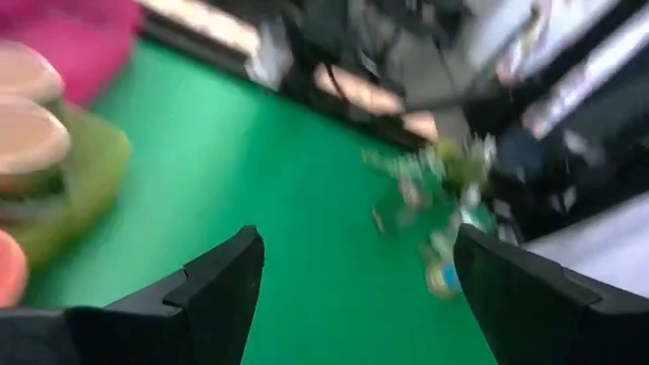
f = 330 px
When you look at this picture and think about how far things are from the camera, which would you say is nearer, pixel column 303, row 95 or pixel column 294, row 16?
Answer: pixel column 294, row 16
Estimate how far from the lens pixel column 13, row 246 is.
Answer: 0.205 m
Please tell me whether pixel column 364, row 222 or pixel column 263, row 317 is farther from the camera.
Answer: pixel column 364, row 222
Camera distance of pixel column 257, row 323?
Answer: 0.322 m
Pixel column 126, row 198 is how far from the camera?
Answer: 0.340 m
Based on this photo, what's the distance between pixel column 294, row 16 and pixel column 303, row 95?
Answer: 0.135 m
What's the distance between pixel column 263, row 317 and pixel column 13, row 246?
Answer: 0.204 m
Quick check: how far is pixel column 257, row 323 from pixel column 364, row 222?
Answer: 0.215 m
